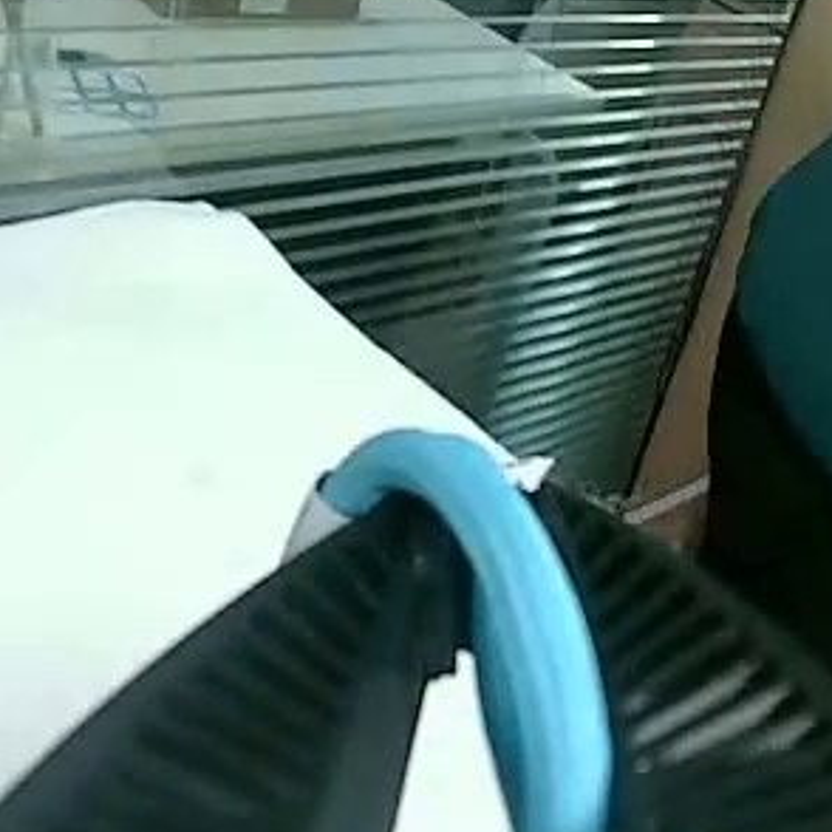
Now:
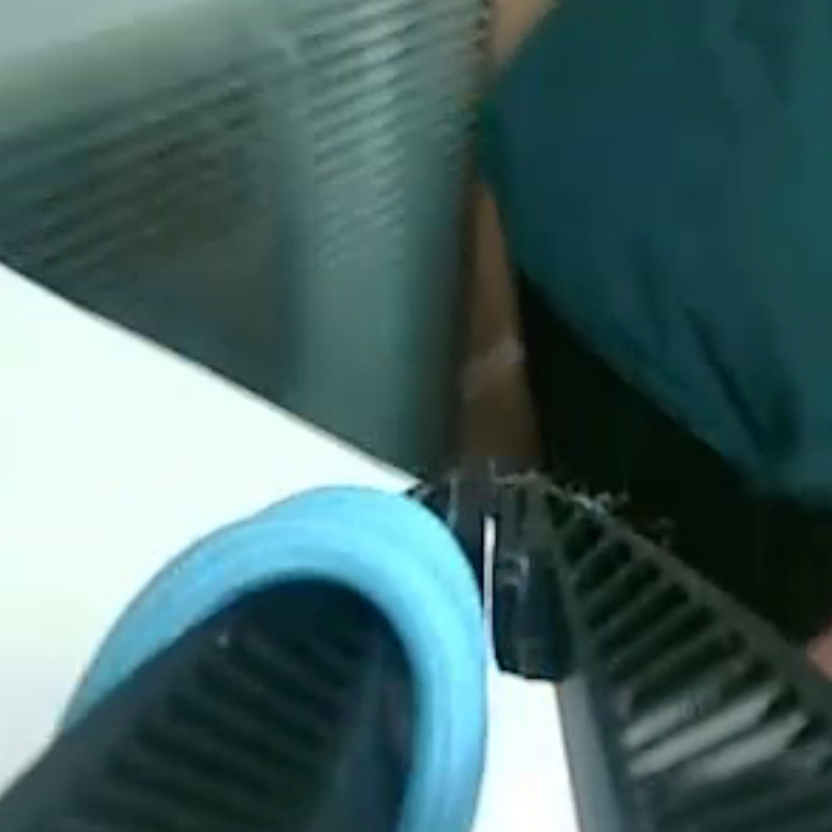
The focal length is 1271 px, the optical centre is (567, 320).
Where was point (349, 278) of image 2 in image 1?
[558, 380]
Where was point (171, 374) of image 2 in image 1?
[443, 406]
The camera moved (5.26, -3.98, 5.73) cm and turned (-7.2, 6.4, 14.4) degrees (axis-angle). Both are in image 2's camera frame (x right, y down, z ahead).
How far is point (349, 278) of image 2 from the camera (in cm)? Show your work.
In image 1: (558, 380)
Lens distortion: small
Without the rotation = (558, 380) rotated by (7.2, -6.4, -14.4) degrees = (412, 240)
Disparity in x = 412 - 349 = 63 px
Pixels from centre = 412 - 567 = -155 px
Depth = (focal length * move right - pixels from centre * move ahead) / disparity = (1271 * 5.26 - (-155) * 5.73) / 63 = (6685.46 - (-888.15)) / 63 = 7573.61 / 63 = 120.2 cm
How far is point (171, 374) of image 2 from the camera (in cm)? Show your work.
In image 1: (443, 406)
Lens distortion: small
Without the rotation = (443, 406) rotated by (7.2, -6.4, -14.4) degrees = (305, 294)
Disparity in x = 305 - 171 = 134 px
Pixels from centre = 305 - 567 = -262 px
Depth = (focal length * move right - pixels from centre * move ahead) / disparity = (1271 * 5.26 - (-262) * 5.73) / 134 = (6685.46 - (-1501.26)) / 134 = 8186.72 / 134 = 61.1 cm
